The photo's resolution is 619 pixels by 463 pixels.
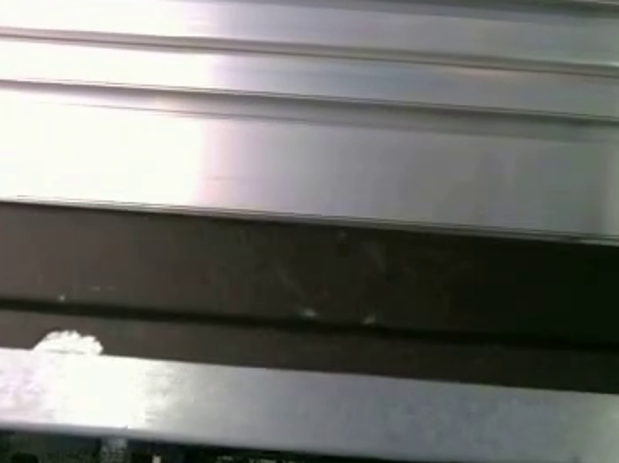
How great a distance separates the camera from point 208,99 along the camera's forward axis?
9.04 inches

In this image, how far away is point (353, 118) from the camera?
224 millimetres

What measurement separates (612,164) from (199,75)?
0.447 feet

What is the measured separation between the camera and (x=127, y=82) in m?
0.23

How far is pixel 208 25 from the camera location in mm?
229

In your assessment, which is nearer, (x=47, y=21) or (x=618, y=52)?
(x=618, y=52)

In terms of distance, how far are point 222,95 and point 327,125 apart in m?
0.04

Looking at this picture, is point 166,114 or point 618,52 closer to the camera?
point 618,52

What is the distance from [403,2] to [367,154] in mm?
50

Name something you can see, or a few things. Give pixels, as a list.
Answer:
- case rail [405,413]

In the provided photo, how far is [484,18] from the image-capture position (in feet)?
0.71

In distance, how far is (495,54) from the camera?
21.6cm

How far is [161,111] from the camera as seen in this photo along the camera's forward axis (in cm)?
23.1

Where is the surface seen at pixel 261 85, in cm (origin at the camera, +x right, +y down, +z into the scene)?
(-1.5, -4.7, 22.7)

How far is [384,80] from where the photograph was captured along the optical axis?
222mm

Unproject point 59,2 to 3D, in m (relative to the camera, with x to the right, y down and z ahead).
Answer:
(-0.079, -0.073, 0.235)

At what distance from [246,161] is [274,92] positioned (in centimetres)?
2.4
